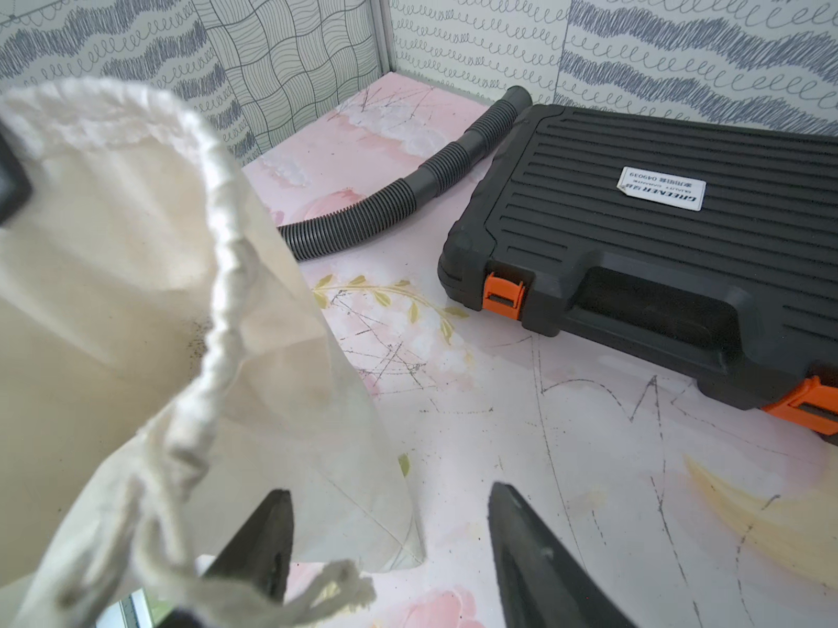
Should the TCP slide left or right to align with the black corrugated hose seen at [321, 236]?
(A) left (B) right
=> (A)
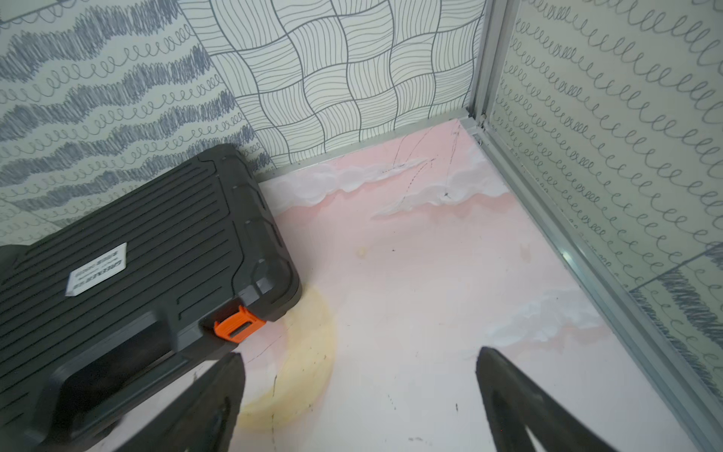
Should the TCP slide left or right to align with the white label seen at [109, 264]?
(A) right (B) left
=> (B)
